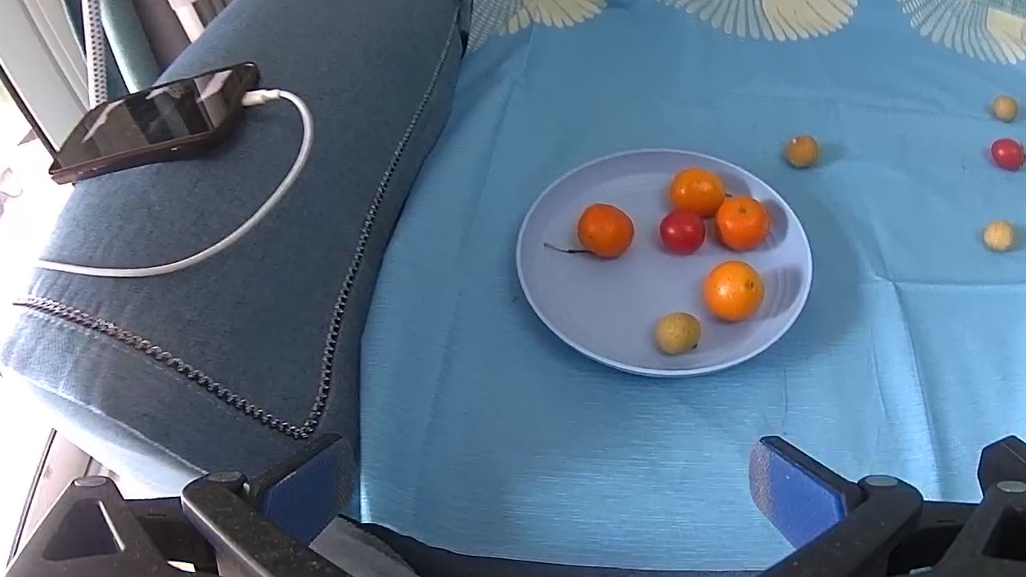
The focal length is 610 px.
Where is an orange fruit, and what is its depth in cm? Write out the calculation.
Position in the image: (734, 288)
Edges: (712, 270), (754, 312)
Size in the image = √((754 - 712)² + (312 - 270)²) = 59 px
Actual size ≈ 3.6 cm
Distance from the camera = focal length · actual size / size in the image = 610 · 3.6 / 59 = 37.2 cm
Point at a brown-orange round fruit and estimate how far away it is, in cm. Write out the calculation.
Position in the image: (606, 229)
Edges: (580, 216), (629, 244)
Size in the image = √((629 - 580)² + (244 - 216)²) = 56 px
Actual size ≈ 3.7 cm
Distance from the camera = focal length · actual size / size in the image = 610 · 3.7 / 56 = 40.3 cm
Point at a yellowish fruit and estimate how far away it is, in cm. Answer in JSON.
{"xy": [679, 328], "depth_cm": 35.1}
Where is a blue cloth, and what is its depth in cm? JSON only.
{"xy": [929, 347], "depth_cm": 34.3}
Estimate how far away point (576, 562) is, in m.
0.302
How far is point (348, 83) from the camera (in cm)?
39.5
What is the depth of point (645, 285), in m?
0.394
